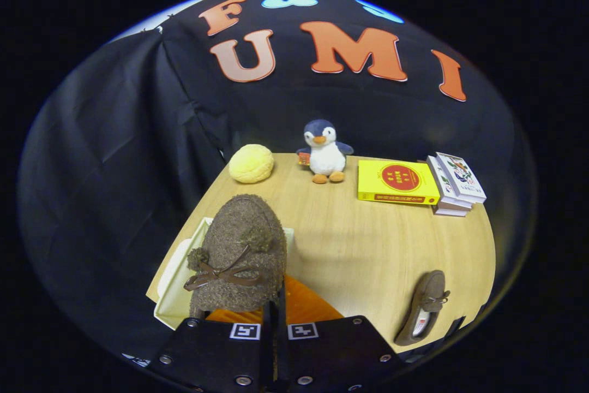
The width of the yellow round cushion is 0.16 m.
